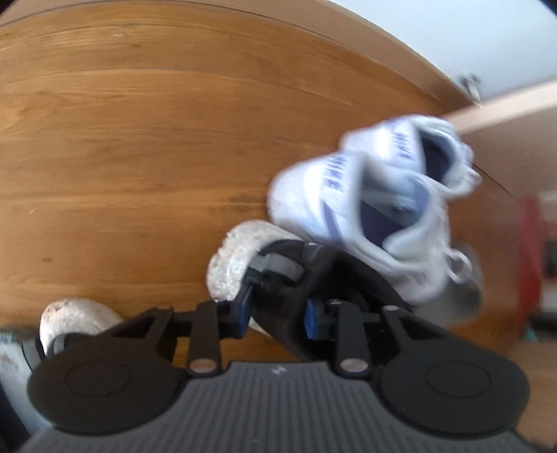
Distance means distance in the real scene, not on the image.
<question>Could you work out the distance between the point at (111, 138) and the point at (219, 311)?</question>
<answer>about 17.7 cm</answer>
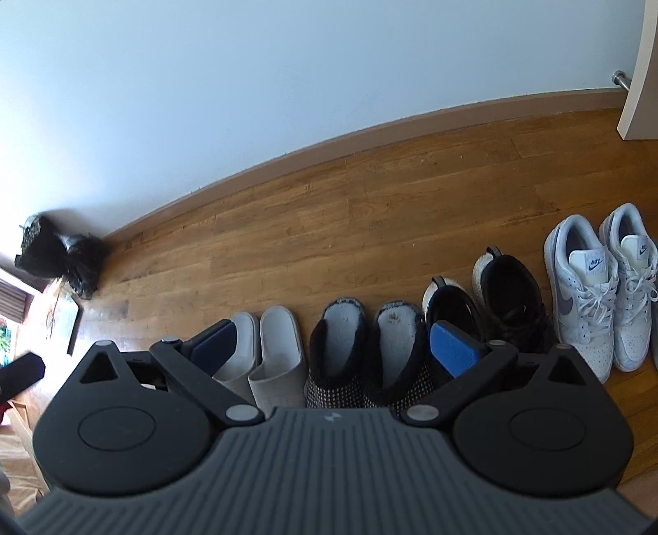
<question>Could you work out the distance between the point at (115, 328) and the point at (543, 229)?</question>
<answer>about 123.1 cm</answer>
